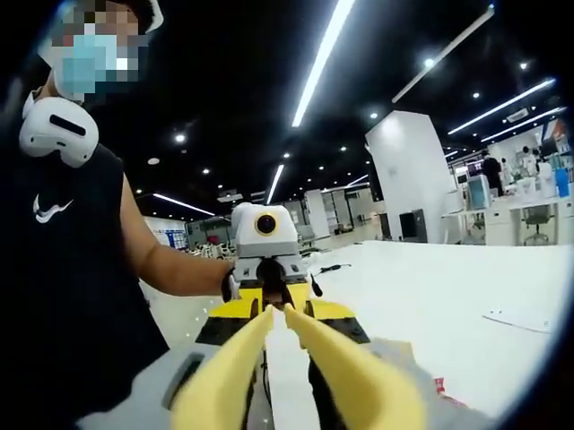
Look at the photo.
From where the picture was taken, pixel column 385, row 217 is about 11.3 feet away.
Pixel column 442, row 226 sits 7.2 feet from the camera.
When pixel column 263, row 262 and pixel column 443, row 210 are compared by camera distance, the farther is pixel column 443, row 210.
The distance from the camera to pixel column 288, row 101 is 7.7 feet.
